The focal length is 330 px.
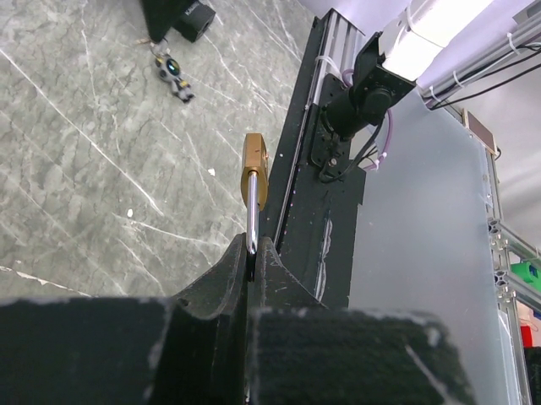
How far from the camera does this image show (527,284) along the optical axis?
2.215 feet

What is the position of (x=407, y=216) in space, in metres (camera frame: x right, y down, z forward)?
(0.238, 0.020, 0.568)

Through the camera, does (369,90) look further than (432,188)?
No

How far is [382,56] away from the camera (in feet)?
1.30

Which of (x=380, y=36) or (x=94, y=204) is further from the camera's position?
(x=380, y=36)

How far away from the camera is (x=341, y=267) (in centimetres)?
44.5

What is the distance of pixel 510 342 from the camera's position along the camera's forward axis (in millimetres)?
618

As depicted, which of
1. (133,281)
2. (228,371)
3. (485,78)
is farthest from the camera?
(485,78)

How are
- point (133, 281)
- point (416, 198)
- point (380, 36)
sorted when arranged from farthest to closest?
point (416, 198) > point (380, 36) > point (133, 281)

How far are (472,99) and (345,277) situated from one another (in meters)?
0.71

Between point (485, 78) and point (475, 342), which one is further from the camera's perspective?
point (485, 78)

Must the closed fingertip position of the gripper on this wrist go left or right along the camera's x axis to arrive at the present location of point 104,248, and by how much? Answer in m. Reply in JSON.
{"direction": "left", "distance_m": 0.146}

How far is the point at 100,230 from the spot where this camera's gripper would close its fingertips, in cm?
21.7

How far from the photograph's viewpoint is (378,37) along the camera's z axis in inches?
16.35

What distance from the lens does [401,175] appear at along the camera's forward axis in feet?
1.97

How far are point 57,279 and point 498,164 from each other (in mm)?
1184

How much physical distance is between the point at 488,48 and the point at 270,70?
0.47 metres

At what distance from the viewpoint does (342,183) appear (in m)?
0.50

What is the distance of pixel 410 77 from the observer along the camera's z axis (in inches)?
15.73

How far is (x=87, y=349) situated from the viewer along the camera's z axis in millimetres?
31

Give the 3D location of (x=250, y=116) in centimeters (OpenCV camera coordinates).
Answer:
(-2.6, -12.0, 45.1)

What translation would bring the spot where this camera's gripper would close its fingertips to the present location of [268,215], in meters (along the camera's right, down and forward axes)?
(0.005, -0.004, 0.266)

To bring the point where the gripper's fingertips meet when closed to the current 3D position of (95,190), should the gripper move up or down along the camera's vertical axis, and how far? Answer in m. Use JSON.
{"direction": "up", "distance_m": 0.031}

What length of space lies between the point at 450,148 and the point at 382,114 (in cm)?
40.2

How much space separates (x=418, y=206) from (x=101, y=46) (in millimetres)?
543

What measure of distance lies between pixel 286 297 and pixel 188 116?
35.8 cm

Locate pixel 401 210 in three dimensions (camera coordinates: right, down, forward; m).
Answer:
(0.226, 0.010, 0.564)
